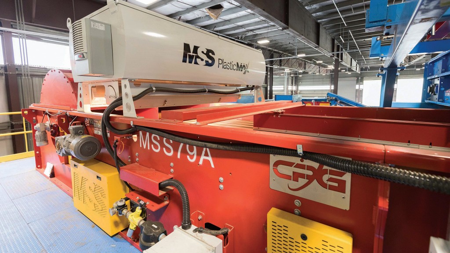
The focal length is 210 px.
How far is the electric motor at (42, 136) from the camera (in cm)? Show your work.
Edges: (41, 122), (43, 146)
Real span ≈ 37.5 cm
Span in the image = √((43 − 41)² + (146 − 122)²) = 24 px
Depth = focal length × real span / span in the image = 210 × 37.5 / 24 = 328.1 cm
